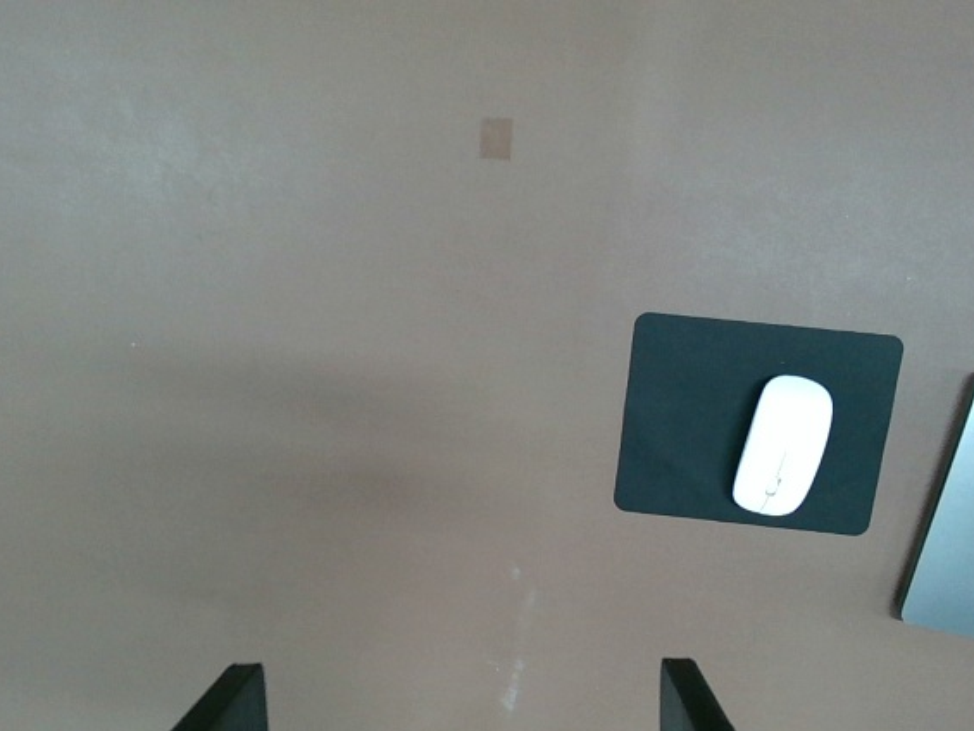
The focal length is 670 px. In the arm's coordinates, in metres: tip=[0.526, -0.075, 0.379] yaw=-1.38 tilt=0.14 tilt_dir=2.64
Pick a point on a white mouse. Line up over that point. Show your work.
White mouse: at (788, 435)
Where the gripper would land: (539, 404)
Offset right in the picture: about 0.190 m
Offset up in the picture: about -0.021 m
Picture right, in the arm's axes = (cos(yaw), sin(yaw)) = (cos(-1.38), sin(-1.38)) = (0.190, -0.982)
Picture up, in the arm's axes = (-sin(yaw), cos(yaw)) = (0.982, 0.190)
Move = offset right * picture right + offset up * picture up = 0.190 * (0.190, -0.982) + (-0.021) * (0.982, 0.190) = (0.015, -0.191) m
Goal = tip + move = (0.526, -0.075) + (0.015, -0.191) = (0.541, -0.266) m
Length of the move = sqrt(0.015^2 + (-0.191)^2) = 0.192 m
Already lined up (within 0.02 m)? 0.192 >= 0.02, so no
